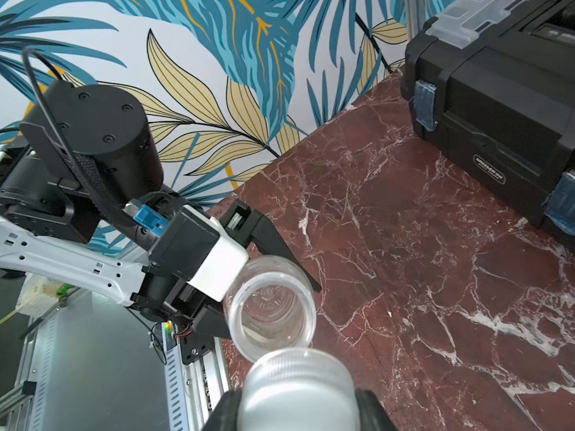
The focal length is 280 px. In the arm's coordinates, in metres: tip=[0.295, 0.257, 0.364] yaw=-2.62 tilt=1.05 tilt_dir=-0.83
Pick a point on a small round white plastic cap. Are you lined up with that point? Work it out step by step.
Small round white plastic cap: at (297, 410)
Where the gripper would land if it went straight down: (302, 404)
Gap right in the image ≈ 0.003 m
Gap up in the image ≈ -0.002 m
Image right, in the arm's axes = (cos(yaw), sin(yaw)) = (cos(-2.62), sin(-2.62)) = (-0.867, -0.498)
Image up, in the arm's axes = (-sin(yaw), cos(yaw)) = (0.498, -0.867)
Move = gap right × image right + gap up × image up = 0.003 × (-0.867, -0.498) + (-0.002) × (0.498, -0.867) = (-0.004, 0.000) m
Goal = tip + move = (0.295, 0.257) + (-0.004, 0.000) = (0.291, 0.257) m
Distance to move = √((-0.004)² + 0.000²) = 0.004 m
Lined up (within 0.02 m)? 0.004 < 0.02, so yes
